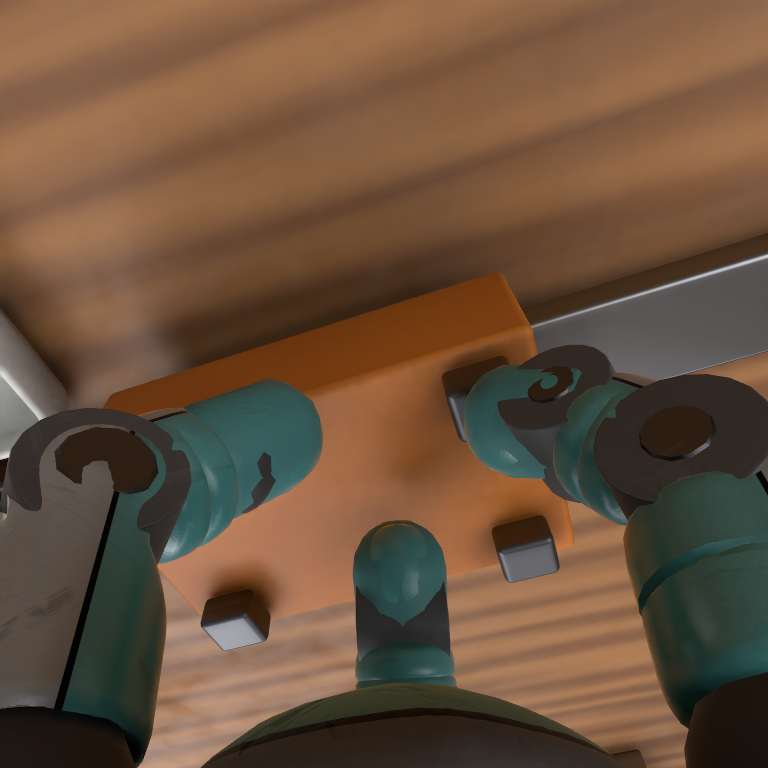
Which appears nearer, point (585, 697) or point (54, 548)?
point (54, 548)

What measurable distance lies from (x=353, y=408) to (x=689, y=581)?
8.6cm

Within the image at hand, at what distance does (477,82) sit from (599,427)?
9.9 centimetres

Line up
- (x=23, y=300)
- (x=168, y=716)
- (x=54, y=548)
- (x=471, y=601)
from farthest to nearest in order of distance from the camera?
(x=168, y=716)
(x=471, y=601)
(x=23, y=300)
(x=54, y=548)

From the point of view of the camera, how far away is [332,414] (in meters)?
0.136

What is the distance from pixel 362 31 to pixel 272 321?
82mm

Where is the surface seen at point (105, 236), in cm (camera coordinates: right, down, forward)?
(-7.8, -4.1, 15.7)

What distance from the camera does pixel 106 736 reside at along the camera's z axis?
0.055 metres

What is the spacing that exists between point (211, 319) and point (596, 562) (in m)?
0.193

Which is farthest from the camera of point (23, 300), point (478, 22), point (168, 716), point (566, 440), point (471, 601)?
point (168, 716)

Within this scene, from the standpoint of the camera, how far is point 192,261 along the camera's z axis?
0.162 metres

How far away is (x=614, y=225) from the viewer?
16.2 centimetres

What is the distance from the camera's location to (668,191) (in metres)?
0.157

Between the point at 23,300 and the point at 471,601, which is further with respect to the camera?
the point at 471,601

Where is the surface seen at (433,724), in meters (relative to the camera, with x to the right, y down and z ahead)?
(0.003, 0.018, 0.029)

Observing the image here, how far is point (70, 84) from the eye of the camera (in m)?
0.136

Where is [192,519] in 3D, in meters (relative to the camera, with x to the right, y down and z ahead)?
(-0.029, 0.020, 0.084)

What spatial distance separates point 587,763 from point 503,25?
14.8 centimetres

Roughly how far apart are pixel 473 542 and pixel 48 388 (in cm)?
13.8

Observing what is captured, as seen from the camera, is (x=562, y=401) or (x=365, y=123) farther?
(x=365, y=123)

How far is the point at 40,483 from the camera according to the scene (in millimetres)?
70

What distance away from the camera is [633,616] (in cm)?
27.4

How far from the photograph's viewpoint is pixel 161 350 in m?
0.178
